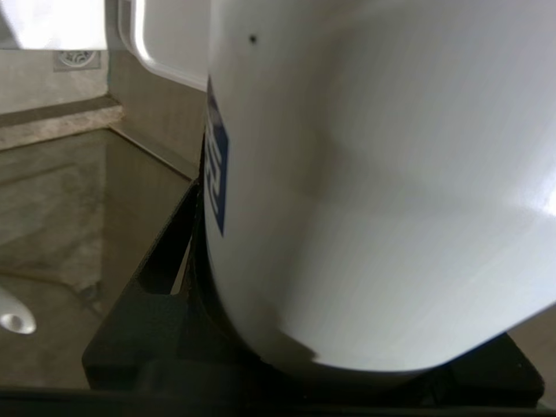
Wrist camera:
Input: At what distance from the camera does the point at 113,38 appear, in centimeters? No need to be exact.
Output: Roughly 33 centimeters.
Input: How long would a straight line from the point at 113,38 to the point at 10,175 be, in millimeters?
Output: It's about 541 millimeters.
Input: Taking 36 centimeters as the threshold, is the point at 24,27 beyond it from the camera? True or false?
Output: false
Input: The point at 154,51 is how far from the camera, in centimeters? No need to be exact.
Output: I'd say 30 centimeters.
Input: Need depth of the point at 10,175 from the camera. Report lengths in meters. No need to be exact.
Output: I'd estimate 0.70 meters.
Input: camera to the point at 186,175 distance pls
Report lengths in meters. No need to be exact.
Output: It's about 0.76 meters away.
